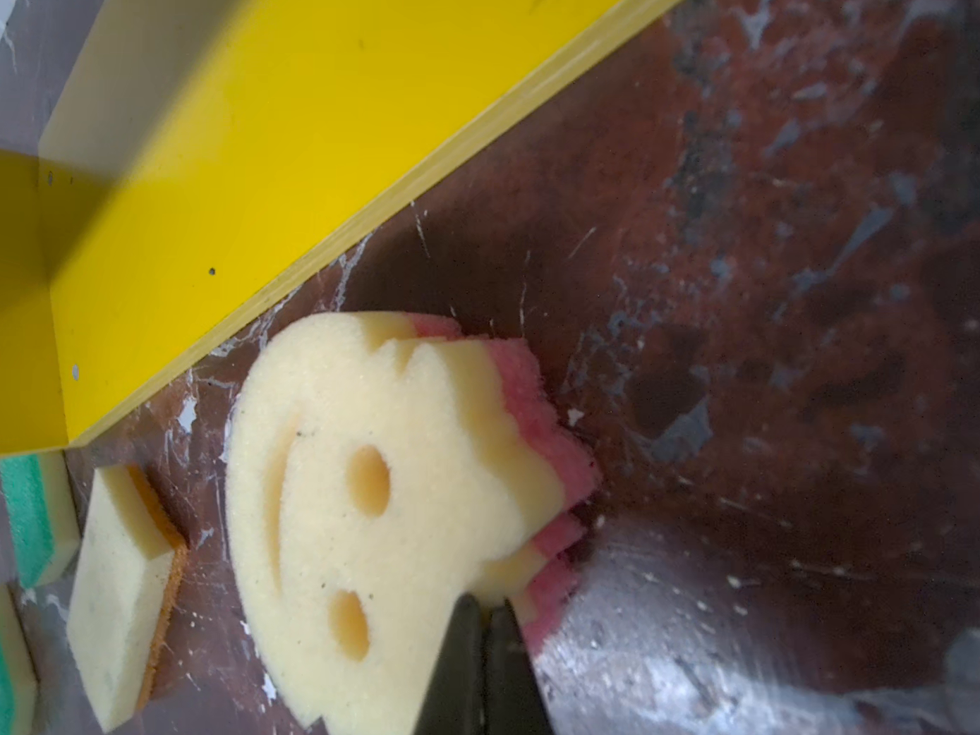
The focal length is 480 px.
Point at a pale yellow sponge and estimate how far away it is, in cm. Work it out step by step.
Position in the image: (134, 550)
Endpoints: (101, 728), (146, 481)
Size in the image = √((146 - 101)² + (728 - 481)²) = 251 px
Actual size ≈ 12.8 cm
Distance = focal length × actual size / size in the image = 480 × 12.8 / 251 = 24.5 cm
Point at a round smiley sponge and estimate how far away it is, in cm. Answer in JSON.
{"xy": [406, 471], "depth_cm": 10.2}
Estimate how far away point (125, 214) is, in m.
0.249
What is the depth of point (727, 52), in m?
0.101
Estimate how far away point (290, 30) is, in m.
0.166
